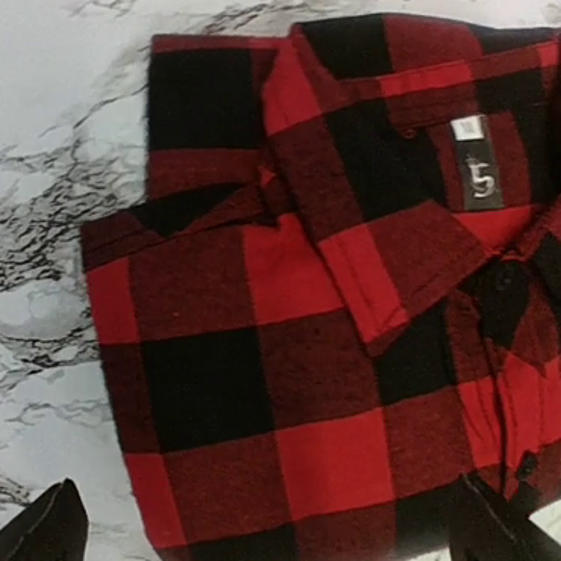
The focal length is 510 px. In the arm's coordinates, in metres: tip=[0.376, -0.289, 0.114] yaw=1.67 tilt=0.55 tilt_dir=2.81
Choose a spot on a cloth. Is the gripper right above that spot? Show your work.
Cloth: pixel (351, 313)
Spot straight below the gripper: (216, 427)
Error right in the image ~ 0.045 m
Error up in the image ~ 0.036 m
Image right, in the arm's axes = (cos(yaw), sin(yaw)) = (cos(1.67), sin(1.67)) = (-0.099, 0.995)
Image up, in the arm's axes = (-sin(yaw), cos(yaw)) = (-0.995, -0.099)
Move = error right * image right + error up * image up = 0.045 * (-0.099, 0.995) + 0.036 * (-0.995, -0.099) = (-0.040, 0.041) m
New position = tip + move = (0.376, -0.289) + (-0.040, 0.041) = (0.336, -0.248) m
Length of the move = sqrt((-0.040)**2 + 0.041**2) = 0.057 m
Lined up (within 0.02 m)? 0.057 >= 0.02, so no
